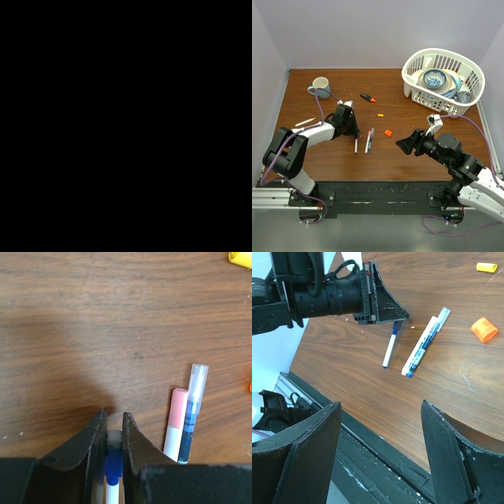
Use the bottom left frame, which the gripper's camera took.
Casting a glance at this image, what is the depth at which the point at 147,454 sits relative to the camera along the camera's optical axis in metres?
0.078

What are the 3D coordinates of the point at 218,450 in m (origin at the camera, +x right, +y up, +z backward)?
(0.090, -0.070, -0.211)

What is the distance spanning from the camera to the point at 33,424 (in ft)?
0.471

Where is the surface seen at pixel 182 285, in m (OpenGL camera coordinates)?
(0.040, 0.066, -0.157)

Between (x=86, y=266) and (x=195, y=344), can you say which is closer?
(x=86, y=266)

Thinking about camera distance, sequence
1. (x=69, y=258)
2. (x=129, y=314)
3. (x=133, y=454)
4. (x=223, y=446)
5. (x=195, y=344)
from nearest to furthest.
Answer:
(x=133, y=454) < (x=69, y=258) < (x=129, y=314) < (x=195, y=344) < (x=223, y=446)

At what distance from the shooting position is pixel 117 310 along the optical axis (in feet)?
0.477

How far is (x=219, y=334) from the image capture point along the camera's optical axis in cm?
17.9

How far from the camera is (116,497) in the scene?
0.155 m

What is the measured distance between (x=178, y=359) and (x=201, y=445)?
0.286 ft

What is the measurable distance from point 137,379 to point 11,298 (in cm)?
9.4

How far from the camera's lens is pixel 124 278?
142 millimetres

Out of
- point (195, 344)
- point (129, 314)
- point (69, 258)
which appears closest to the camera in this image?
point (69, 258)

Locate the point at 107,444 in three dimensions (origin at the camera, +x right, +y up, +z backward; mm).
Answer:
(-11, -38, -125)

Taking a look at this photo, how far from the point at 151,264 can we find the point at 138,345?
54mm

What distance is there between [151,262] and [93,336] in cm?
6.2

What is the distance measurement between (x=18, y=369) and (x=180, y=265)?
0.129 meters

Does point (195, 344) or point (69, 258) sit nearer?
point (69, 258)

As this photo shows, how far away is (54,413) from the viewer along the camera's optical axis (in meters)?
0.147

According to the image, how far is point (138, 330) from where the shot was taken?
15.4cm

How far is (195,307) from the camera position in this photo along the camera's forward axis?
0.166m

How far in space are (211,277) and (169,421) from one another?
4.53 inches

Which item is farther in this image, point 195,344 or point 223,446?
point 223,446
